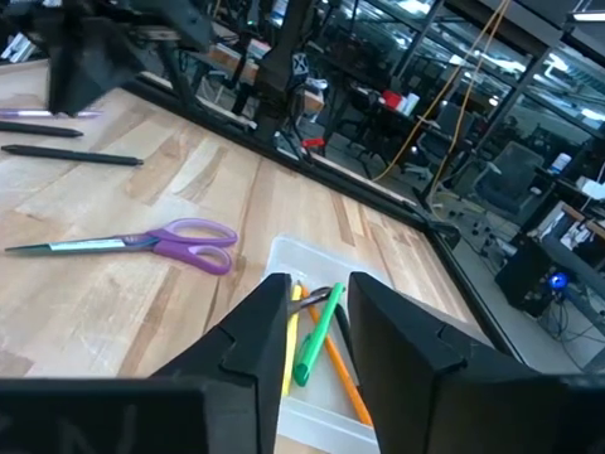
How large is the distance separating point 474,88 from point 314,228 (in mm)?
3848

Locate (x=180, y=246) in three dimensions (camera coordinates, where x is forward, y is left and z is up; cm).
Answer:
(37.4, 11.2, -1.8)

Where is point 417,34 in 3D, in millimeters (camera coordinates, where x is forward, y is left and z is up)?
(3699, -1039, 1733)

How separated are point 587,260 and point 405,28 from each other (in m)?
2.428

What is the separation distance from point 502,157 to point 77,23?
4.076 metres

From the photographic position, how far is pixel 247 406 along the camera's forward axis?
0.055 m

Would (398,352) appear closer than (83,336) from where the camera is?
Yes

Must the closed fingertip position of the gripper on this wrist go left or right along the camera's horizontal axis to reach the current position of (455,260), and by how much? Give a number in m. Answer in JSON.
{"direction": "right", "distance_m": 0.254}

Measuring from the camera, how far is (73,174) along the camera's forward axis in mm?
402

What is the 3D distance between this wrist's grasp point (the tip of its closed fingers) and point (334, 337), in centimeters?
28.6

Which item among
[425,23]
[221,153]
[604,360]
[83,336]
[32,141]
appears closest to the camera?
[83,336]

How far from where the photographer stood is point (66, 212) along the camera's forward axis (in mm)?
348

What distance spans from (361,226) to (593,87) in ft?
14.781

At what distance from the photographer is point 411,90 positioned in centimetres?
387.4

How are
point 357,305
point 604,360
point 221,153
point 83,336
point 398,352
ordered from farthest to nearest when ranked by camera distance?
point 604,360 > point 221,153 > point 83,336 > point 357,305 > point 398,352

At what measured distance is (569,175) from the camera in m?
3.597

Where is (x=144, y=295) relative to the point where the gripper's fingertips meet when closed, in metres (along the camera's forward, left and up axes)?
(0.199, 0.128, -0.035)

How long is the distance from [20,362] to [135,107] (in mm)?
515

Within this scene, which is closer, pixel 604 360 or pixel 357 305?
pixel 357 305

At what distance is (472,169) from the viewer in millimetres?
3991

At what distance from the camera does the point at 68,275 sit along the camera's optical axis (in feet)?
0.943

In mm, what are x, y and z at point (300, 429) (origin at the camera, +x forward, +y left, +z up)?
(241, 1, -119)

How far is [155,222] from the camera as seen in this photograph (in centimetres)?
40.4

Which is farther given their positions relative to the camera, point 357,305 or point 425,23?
point 425,23

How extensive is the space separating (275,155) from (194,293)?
0.440 meters

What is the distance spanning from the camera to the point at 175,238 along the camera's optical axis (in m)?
0.382

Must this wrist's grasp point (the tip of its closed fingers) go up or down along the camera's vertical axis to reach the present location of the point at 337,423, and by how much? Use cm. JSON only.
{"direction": "down", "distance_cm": 9.5}
